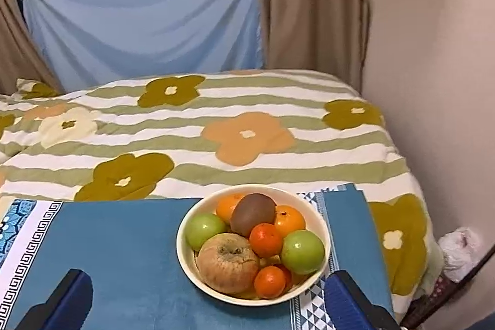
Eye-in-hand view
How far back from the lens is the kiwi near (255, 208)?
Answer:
36 cm
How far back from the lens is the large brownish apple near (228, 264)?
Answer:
32 cm
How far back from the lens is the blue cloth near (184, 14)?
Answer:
139 cm
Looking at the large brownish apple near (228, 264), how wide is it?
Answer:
7 cm
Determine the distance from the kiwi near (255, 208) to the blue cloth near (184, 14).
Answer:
139 cm
